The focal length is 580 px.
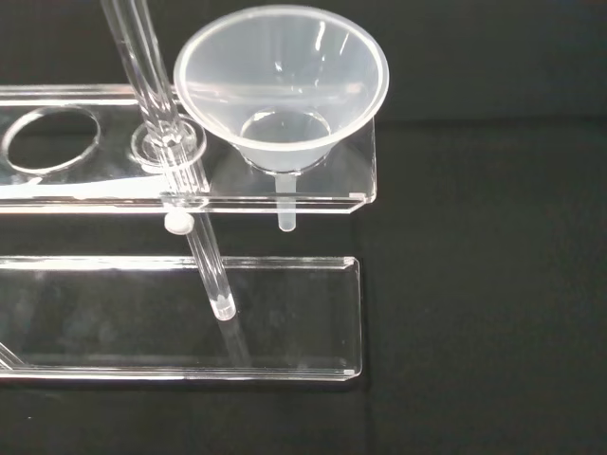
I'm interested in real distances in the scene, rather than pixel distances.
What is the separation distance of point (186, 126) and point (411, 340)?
0.754 ft

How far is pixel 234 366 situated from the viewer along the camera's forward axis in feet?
1.325

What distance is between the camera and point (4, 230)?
483mm

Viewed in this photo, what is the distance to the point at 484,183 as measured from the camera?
1.631 ft

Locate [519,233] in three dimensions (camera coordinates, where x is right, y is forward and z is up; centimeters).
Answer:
(17.0, 46.6, -0.4)

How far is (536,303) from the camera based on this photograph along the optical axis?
0.428 meters

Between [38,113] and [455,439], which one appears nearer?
[38,113]

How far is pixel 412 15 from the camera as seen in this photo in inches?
25.26

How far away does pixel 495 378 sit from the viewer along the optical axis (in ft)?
1.298

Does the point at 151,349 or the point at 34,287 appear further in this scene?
the point at 34,287

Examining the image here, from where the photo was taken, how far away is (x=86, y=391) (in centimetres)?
39.9

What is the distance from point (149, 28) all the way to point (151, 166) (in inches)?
2.54

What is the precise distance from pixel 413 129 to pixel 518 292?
7.25 inches

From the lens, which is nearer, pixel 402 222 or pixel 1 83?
pixel 402 222

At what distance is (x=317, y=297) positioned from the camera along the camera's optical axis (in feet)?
1.424

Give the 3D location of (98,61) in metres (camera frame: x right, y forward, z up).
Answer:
(-0.217, 0.609, 0.175)

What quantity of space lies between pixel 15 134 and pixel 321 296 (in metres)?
0.234
